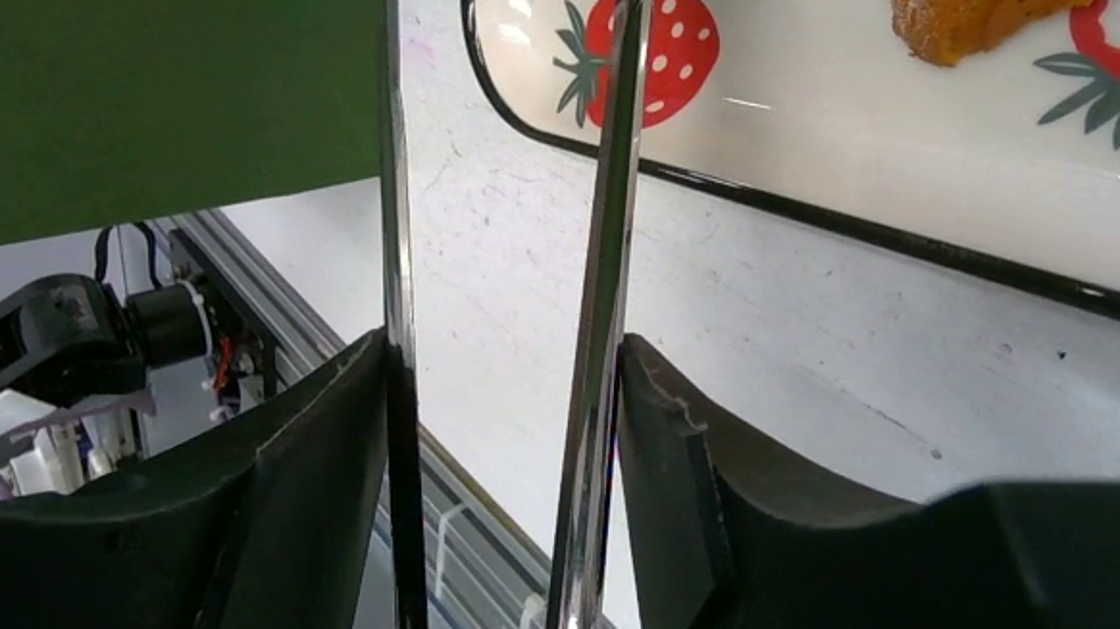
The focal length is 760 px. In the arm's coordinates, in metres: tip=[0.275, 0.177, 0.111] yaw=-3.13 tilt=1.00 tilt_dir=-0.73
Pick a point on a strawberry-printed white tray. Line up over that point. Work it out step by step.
Strawberry-printed white tray: at (1001, 166)
Where the gripper would land: (780, 259)
Offset right in the image: about 0.053 m
Offset up in the image: about 0.033 m
Image right, in the arm's axes = (cos(yaw), sin(yaw)) = (cos(-3.13), sin(-3.13)) = (-1.000, -0.012)
Image up, in the arm's axes = (-sin(yaw), cos(yaw)) = (0.012, -1.000)
Move = offset right * image right + offset up * image up = 0.053 * (-1.000, -0.012) + 0.033 * (0.012, -1.000) = (-0.053, -0.034) m
New position = tip + move = (0.275, 0.177) + (-0.053, -0.034) = (0.222, 0.143) m
Length of the move = sqrt((-0.053)^2 + (-0.034)^2) = 0.063 m
Lined up before moving (within 0.02 m)? 0.063 >= 0.02, so no
